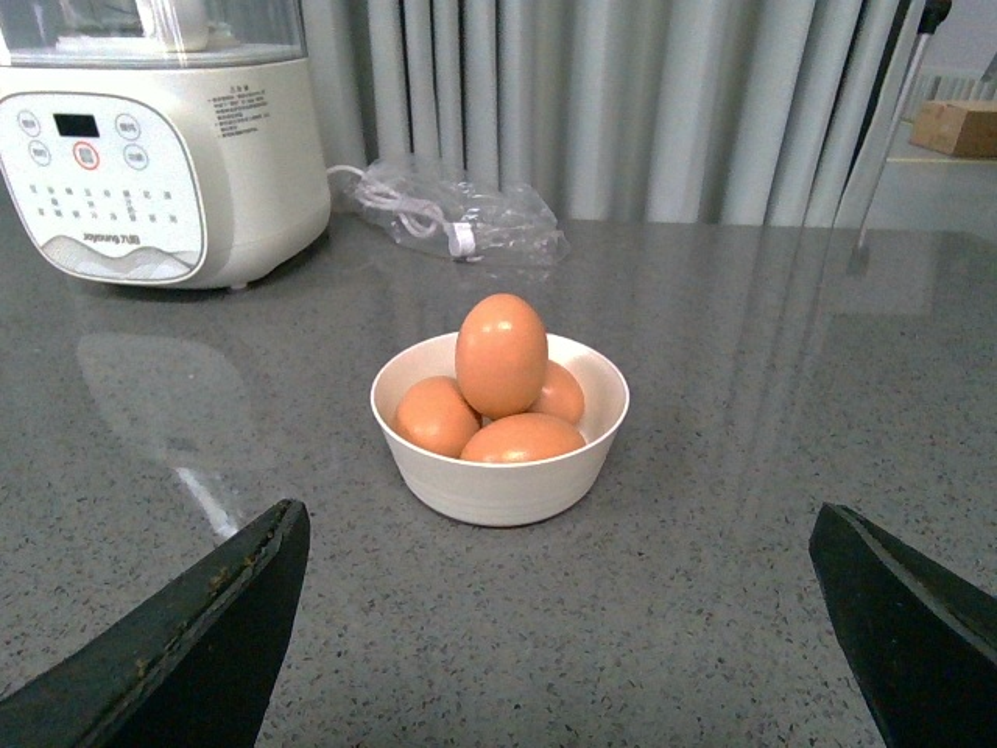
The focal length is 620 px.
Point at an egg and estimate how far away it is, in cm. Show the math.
Location: (500, 357)
Endpoints: (501, 293), (501, 416)
Span in pixels = 416 - 293 = 123 px
True span ≈ 5.4 cm
Distance = focal length * true span / span in pixels = 620 * 5.4 / 123 = 27.2 cm
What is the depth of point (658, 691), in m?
0.206
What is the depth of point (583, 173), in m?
0.675
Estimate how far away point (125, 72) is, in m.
0.389
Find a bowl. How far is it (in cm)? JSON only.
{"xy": [469, 491], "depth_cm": 25.0}
